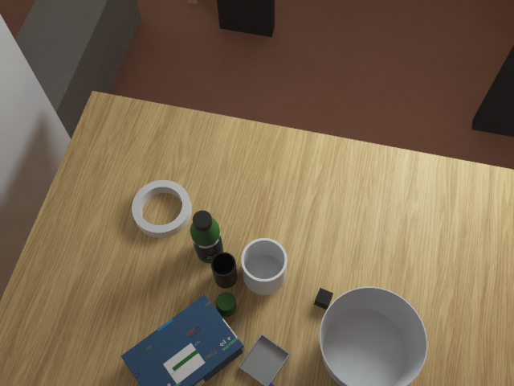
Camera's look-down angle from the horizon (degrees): 63
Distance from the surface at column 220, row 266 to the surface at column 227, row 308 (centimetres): 8
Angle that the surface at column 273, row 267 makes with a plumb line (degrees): 90
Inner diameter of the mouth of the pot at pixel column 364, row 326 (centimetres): 16
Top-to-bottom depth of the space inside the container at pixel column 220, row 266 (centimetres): 6
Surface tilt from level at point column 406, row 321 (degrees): 83
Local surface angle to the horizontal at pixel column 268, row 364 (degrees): 0
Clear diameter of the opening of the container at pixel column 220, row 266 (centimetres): 4
